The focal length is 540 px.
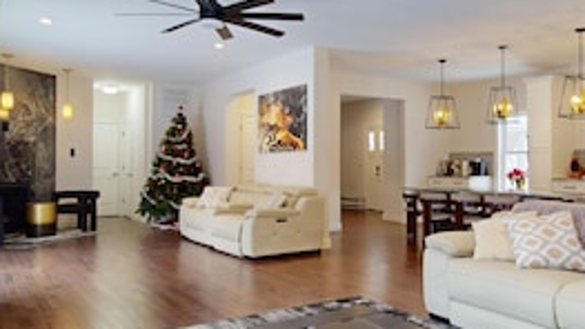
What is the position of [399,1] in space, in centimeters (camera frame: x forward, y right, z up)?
(513, 107, 158)

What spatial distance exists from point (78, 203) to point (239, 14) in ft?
18.5

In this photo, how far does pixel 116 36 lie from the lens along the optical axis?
6.94 m

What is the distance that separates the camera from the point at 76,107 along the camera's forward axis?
987 cm

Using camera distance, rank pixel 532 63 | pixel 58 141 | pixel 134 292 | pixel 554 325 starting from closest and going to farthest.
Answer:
1. pixel 554 325
2. pixel 134 292
3. pixel 532 63
4. pixel 58 141

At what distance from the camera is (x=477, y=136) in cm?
965

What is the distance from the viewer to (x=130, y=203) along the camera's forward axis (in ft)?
36.0

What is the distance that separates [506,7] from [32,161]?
7.52 m

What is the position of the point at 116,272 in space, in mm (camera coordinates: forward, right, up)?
(5806, -1690, -1076)

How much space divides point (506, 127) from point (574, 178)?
5.69 feet

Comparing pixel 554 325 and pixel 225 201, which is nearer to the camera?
pixel 554 325

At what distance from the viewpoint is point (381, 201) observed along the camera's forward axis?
10.8 m

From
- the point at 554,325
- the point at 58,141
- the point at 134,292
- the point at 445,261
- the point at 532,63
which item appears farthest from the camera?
the point at 58,141

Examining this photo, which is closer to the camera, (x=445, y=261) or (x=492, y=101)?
(x=445, y=261)

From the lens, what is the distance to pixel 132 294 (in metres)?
4.83

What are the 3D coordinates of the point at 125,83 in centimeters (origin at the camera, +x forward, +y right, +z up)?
(1077, -299, 154)

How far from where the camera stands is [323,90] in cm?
750

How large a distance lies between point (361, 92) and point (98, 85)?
16.8ft

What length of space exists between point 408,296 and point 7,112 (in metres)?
6.76

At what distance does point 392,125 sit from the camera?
1020 centimetres

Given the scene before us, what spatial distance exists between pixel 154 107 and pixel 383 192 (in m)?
4.63

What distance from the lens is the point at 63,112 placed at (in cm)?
962

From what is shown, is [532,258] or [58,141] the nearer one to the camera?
[532,258]
